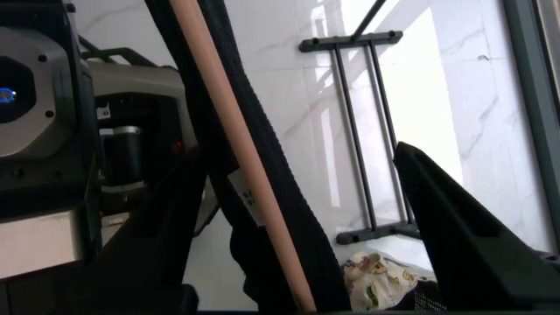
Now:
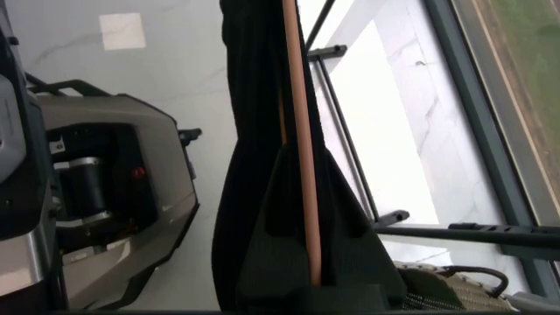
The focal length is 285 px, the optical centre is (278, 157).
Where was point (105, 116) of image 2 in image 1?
[149, 87]
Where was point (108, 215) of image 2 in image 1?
[144, 185]
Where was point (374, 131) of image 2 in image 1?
[420, 128]
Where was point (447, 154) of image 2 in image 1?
[499, 161]
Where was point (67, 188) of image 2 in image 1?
[110, 155]
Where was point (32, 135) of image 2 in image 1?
[83, 107]
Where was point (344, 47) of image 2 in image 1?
[399, 33]
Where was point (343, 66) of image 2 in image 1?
[394, 54]
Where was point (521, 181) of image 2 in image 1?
out of view
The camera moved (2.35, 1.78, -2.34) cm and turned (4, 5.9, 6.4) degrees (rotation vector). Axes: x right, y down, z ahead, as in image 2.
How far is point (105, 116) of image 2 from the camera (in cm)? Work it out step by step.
Same point in image 1: (149, 87)
Lens distortion: small
Corrected for the turn = (149, 87) rotated by (-4, -5.9, -6.4) degrees = (107, 121)
Parallax in y = 121 − 116 = 5 px, too small to triangulate
Depth by eye ≈ 72.9 cm
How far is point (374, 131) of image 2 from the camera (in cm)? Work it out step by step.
Same point in image 1: (420, 128)
Lens distortion: small
Corrected for the turn = (420, 128) rotated by (-4, -5.9, -6.4) degrees = (382, 136)
Parallax in x = 382 − 374 = 8 px, too small to triangulate
Depth by eye ≈ 114.1 cm
